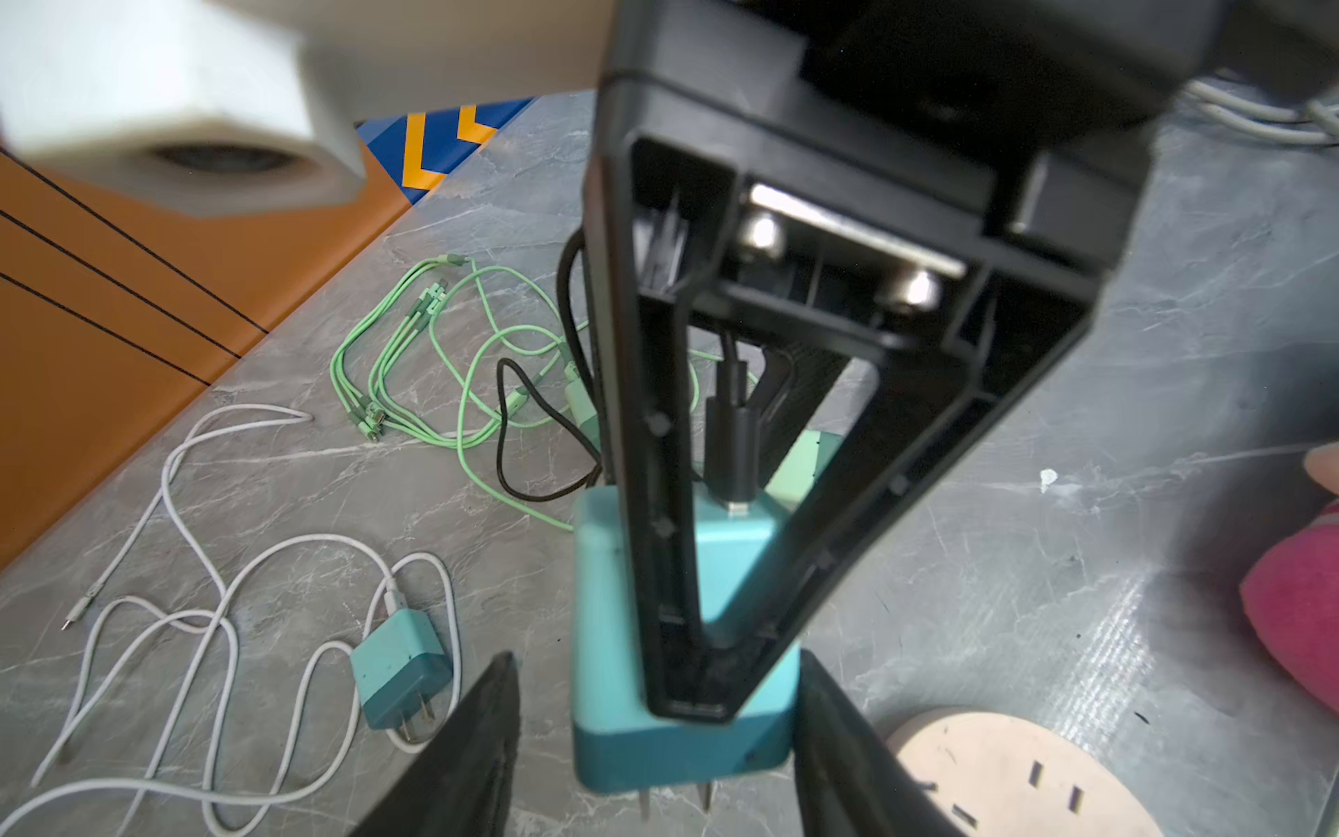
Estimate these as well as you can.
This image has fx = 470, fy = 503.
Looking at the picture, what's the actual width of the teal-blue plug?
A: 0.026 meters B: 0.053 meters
B
